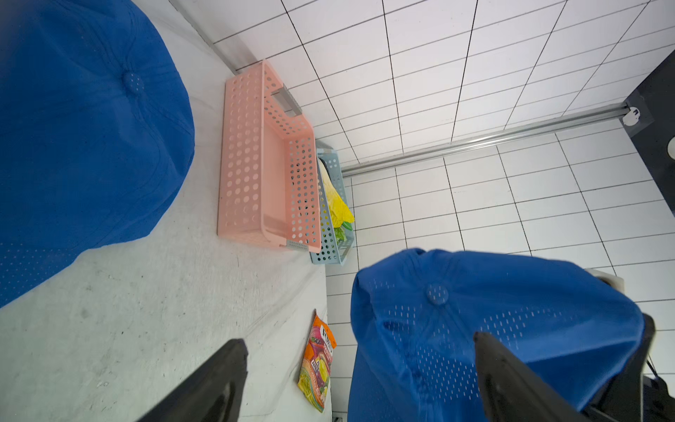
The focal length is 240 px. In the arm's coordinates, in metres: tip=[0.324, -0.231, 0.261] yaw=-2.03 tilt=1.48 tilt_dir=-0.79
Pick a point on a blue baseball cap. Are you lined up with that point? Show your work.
Blue baseball cap: pixel (97, 126)
Going straight down, the gripper lands: left of the image
Error right in the image ≈ -0.070 m (measured parallel to the ground, though from here the point appears right of the landing spot)
Error up in the image ≈ 0.119 m
Image right, in the arm's axes = (cos(yaw), sin(yaw)) = (cos(-2.03), sin(-2.03)) = (-0.443, -0.896)
Image up, in the arm's axes = (-sin(yaw), cos(yaw)) = (0.896, -0.443)
Move = error right * image right + error up * image up = -0.070 * (-0.443, -0.896) + 0.119 * (0.896, -0.443) = (0.138, 0.010) m
New position = tip + move = (0.324, -0.231) + (0.138, 0.010) = (0.462, -0.221) m
Distance to move = sqrt(0.138^2 + 0.010^2) = 0.138 m
Lined up (within 0.02 m)? 0.138 >= 0.02, so no
